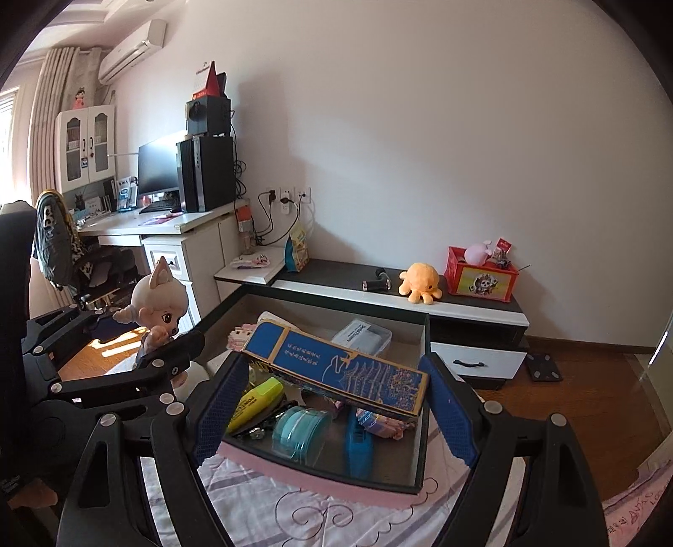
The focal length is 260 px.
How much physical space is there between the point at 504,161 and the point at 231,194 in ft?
4.629

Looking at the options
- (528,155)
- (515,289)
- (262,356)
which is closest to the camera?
(262,356)

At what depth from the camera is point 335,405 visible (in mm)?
249

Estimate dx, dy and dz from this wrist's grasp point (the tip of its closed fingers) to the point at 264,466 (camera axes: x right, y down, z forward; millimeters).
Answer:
(-57, 110, 43)

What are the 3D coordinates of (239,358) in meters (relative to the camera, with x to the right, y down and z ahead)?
(-0.038, 0.029, 0.099)

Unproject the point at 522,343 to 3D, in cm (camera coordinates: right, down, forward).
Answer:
(89.5, 25.9, 95.6)

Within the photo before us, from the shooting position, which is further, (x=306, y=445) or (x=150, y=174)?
(x=150, y=174)

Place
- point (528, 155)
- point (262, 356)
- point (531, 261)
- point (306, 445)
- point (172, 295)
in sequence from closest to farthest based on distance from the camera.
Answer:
point (262, 356) → point (172, 295) → point (306, 445) → point (528, 155) → point (531, 261)

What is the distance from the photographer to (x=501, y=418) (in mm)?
62

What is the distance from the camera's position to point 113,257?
128.3 cm

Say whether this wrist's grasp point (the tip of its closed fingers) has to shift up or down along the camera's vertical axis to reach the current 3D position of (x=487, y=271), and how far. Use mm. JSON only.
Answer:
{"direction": "up", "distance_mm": 113}

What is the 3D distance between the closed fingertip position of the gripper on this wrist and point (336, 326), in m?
0.244

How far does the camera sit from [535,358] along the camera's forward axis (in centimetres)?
118.9

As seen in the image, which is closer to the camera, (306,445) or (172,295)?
(172,295)

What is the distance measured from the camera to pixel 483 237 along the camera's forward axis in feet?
3.746

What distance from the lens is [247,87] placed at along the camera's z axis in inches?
41.57

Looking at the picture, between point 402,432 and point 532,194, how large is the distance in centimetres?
135.7

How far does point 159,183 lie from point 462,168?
171.5 cm

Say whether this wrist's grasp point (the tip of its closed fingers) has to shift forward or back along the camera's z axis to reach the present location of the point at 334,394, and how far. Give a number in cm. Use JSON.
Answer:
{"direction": "back", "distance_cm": 3.1}

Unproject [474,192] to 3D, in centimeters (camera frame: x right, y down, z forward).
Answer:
(69.4, -46.5, 106.1)

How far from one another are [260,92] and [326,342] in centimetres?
148.6

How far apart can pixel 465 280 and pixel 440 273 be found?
237mm

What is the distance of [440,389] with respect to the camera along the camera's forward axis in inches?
3.45

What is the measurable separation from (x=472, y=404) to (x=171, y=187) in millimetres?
1677

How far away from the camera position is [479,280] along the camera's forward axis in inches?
40.87

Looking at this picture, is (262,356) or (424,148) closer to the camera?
(262,356)

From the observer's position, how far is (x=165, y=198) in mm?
1382
